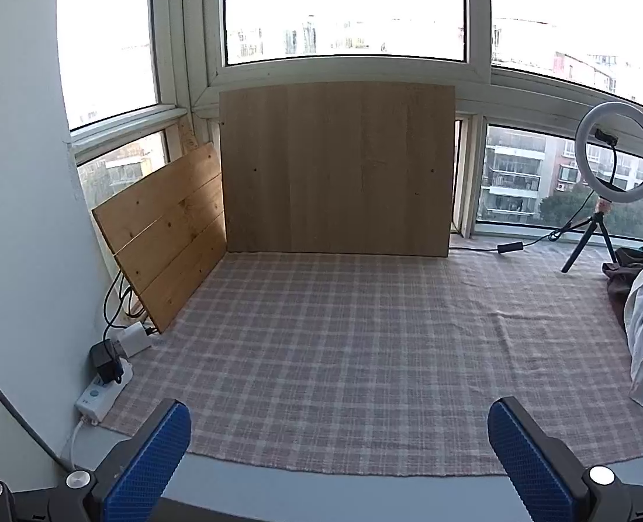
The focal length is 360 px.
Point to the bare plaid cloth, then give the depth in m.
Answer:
[374, 337], 0.594 m

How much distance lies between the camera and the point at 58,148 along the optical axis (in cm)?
42.2

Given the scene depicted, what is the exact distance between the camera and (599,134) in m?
0.67

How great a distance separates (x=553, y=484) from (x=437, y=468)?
385mm

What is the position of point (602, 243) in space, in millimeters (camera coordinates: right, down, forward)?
(852, -77, 854)

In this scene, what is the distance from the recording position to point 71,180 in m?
0.46

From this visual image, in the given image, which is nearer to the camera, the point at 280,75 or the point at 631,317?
the point at 631,317

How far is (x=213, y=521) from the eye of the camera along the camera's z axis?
1.179 ft

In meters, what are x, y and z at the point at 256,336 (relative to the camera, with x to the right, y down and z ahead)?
(-0.114, 0.131, 0.615)

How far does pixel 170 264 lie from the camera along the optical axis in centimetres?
68.4

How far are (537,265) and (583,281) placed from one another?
128mm

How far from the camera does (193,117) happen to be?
828 mm

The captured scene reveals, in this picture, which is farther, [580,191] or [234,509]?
[580,191]

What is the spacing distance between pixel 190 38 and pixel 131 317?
0.67m

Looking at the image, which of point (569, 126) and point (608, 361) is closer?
point (608, 361)

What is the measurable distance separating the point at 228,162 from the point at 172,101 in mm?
225

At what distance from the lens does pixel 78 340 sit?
47.2 cm

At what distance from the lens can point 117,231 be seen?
0.56 meters
